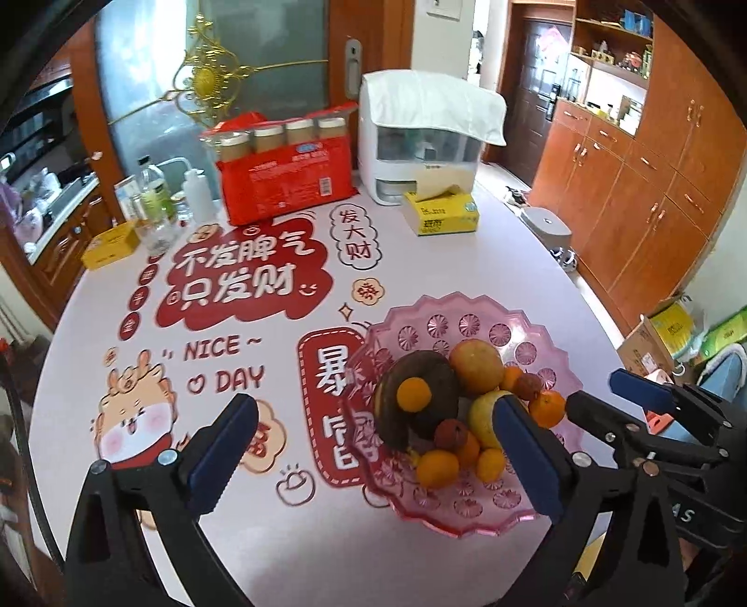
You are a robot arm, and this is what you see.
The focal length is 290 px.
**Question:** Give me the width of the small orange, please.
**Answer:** 3 cm

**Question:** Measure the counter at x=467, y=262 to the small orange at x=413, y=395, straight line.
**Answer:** 33 cm

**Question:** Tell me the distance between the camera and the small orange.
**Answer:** 26 cm

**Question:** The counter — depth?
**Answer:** 50 cm

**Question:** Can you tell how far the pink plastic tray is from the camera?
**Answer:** 35 cm

